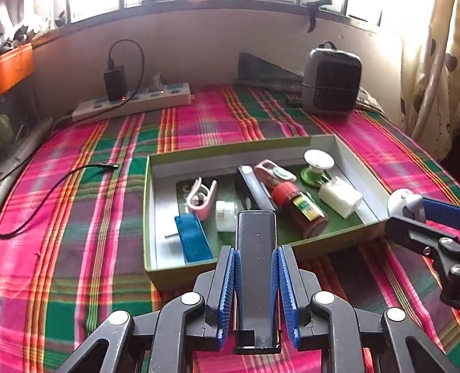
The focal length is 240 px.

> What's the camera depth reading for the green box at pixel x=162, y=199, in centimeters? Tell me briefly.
Maybe 25.5 centimeters.
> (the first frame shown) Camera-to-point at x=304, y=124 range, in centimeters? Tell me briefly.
Depth: 40.1 centimeters.
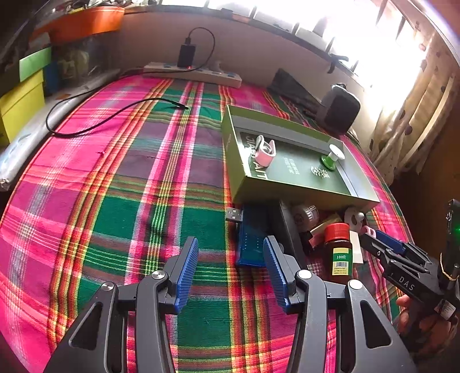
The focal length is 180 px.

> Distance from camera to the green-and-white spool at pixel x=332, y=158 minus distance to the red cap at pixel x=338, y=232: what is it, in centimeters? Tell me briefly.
By about 11.8 centimeters.
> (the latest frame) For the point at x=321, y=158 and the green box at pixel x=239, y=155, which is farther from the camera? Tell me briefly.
The point at x=321, y=158.
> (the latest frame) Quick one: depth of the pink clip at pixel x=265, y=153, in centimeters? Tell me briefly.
Roughly 20.2 centimeters.
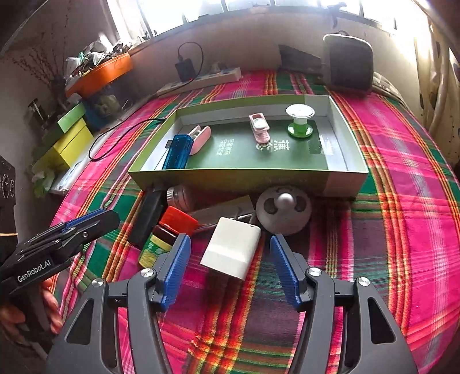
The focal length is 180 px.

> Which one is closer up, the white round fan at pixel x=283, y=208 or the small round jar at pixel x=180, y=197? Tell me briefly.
The white round fan is nearer the lens.
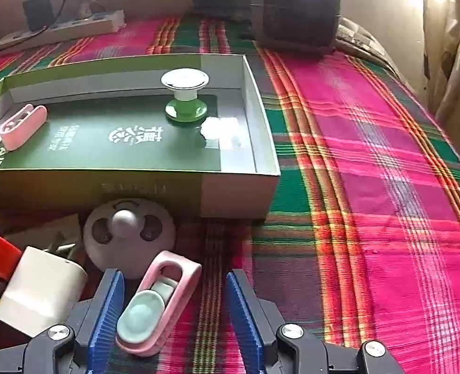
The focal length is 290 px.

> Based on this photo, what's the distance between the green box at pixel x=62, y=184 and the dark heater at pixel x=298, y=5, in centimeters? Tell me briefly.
Roughly 34.1 centimeters.
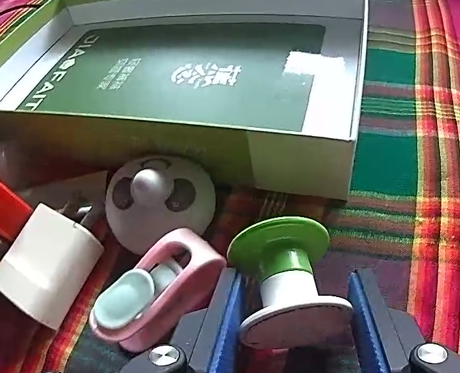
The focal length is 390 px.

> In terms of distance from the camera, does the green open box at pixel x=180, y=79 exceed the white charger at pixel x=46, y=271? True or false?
true
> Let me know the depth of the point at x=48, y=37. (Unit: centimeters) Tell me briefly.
Somewhere near 28.0 centimeters.
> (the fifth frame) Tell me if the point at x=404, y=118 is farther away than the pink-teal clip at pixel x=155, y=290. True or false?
true
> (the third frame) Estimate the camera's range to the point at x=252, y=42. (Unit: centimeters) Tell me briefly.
38.1 centimeters, roughly.
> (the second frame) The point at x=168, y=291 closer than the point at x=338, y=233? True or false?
true
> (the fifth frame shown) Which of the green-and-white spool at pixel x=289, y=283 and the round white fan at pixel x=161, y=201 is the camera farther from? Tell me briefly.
The more distant is the round white fan.
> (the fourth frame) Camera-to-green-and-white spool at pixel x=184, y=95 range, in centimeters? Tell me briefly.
20.4 centimeters.
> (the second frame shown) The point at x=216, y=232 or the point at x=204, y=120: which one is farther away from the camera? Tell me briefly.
The point at x=204, y=120 is deeper.
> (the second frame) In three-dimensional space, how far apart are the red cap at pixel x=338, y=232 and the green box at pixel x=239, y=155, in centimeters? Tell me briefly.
I get 11.9 centimeters.
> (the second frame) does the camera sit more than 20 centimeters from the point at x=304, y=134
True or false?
true
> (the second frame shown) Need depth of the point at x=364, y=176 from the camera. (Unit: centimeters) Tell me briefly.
Looks like 24.2 centimeters.
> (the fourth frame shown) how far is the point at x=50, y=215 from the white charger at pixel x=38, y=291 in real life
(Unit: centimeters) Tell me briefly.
About 5.8 centimeters apart.
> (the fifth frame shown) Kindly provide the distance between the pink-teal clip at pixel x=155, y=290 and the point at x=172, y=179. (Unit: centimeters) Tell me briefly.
Close to 4.5 centimeters.
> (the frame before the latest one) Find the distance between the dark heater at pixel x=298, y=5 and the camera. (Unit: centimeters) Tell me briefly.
It's 30.9 centimeters away.
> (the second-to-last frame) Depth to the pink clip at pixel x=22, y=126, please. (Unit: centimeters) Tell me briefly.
Estimated at 18.2 centimeters.
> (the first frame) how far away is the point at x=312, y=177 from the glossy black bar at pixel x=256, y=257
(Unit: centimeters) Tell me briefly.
The distance is about 18.0 centimeters.
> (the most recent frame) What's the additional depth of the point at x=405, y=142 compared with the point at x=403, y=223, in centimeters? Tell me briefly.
Close to 2.5 centimeters.
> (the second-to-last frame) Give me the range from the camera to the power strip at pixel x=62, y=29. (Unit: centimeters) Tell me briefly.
Estimated at 37.2 centimeters.
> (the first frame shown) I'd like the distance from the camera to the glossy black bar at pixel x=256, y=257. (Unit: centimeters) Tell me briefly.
It's 11.8 centimeters away.
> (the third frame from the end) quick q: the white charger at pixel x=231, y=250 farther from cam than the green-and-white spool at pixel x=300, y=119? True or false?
false
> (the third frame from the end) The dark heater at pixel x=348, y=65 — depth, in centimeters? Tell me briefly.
The depth is 22.0 centimeters.
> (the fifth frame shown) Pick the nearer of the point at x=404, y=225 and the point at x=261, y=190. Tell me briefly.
The point at x=404, y=225 is closest.
